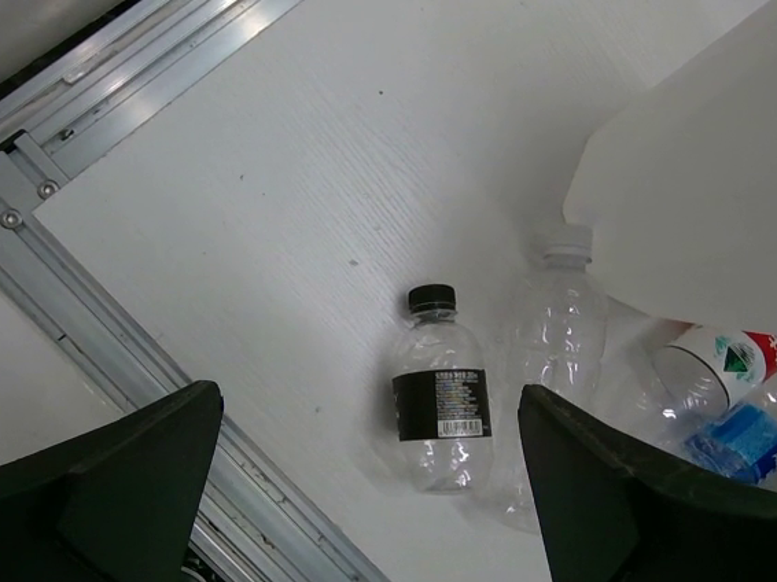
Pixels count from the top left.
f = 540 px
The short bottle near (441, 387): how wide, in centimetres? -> Around 5.8 centimetres, I'd say.
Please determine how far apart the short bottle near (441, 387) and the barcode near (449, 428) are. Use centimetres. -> I get 2.5 centimetres.
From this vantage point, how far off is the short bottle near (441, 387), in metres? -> The short bottle near (441, 387) sits about 0.329 metres away.
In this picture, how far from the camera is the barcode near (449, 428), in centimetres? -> Depth: 32.4 centimetres.
